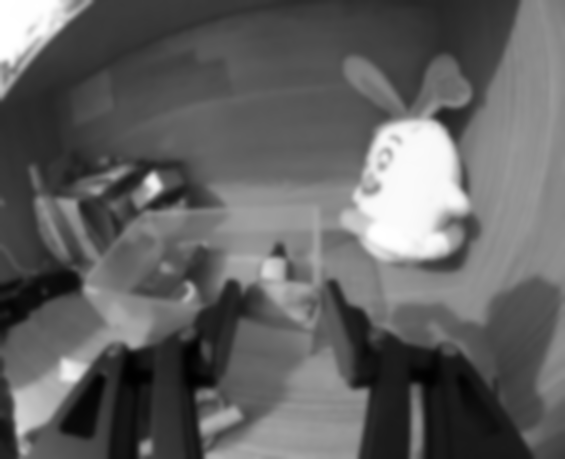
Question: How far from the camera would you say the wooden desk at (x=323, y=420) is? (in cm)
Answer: Around 15.8 cm.

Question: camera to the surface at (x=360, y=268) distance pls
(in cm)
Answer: Around 30.5 cm.

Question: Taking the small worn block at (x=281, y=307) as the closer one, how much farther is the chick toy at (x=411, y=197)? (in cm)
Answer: Around 10.7 cm.

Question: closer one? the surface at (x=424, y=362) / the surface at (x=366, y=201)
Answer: The surface at (x=424, y=362).

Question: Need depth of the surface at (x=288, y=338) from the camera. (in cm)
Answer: Around 19.6 cm.

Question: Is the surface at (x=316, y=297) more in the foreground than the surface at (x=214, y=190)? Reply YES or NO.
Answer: YES.

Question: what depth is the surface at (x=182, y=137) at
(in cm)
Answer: Around 37.7 cm.

